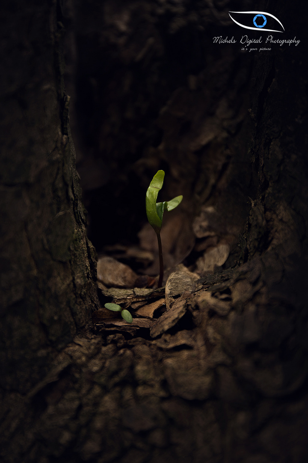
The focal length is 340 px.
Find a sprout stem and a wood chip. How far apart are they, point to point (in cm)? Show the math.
Sprout stem: pixel (160, 260), depth ≈ 14.1 cm
Wood chip: pixel (179, 284), depth ≈ 11.8 cm
Difference in the image plane ≈ 0.9 cm
Depth difference = 14.1 − 11.8 = 2.3 cm
Straight-line distance = √(difference in the image plane² + depth difference²) = √(0.9² + 2.3²) = 2.5 cm
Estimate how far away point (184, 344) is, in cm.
9.0
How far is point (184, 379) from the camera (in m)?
0.083
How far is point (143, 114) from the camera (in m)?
0.190
